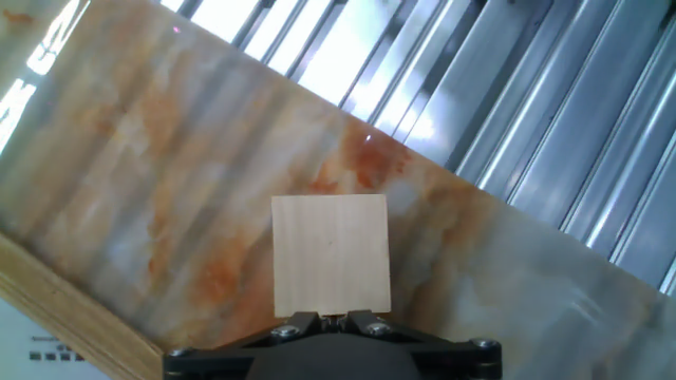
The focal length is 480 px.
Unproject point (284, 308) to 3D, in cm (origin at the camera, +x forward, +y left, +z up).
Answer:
(23.4, 2.8, -6.0)

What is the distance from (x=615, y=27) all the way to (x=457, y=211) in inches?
6.72

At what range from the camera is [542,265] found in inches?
12.11

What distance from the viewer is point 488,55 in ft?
1.054

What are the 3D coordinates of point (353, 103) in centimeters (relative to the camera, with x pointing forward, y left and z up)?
(31.1, -0.8, 5.3)

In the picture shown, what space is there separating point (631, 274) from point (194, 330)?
0.280 metres

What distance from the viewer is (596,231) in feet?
1.032

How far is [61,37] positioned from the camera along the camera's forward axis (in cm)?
30.0

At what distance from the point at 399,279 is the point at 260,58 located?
0.550 ft

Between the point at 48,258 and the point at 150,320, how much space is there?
0.072 metres

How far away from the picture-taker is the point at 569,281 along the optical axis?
308 mm

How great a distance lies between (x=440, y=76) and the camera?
31.8cm

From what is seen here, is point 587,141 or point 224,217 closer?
point 224,217

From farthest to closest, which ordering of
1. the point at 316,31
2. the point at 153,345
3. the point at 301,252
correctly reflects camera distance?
1. the point at 316,31
2. the point at 153,345
3. the point at 301,252

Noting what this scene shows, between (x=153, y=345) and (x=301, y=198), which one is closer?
(x=301, y=198)

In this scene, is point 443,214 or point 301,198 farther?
point 443,214

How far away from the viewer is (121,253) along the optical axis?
11.45 inches

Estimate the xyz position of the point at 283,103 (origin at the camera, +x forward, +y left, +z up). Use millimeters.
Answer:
(306, 37, 52)

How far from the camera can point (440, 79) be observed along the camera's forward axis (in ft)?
1.042

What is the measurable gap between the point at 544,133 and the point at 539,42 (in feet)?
0.205

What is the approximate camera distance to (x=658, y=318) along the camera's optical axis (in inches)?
12.23

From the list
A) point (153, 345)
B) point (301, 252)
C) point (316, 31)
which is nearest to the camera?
point (301, 252)

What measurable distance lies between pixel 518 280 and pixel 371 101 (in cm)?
14.8
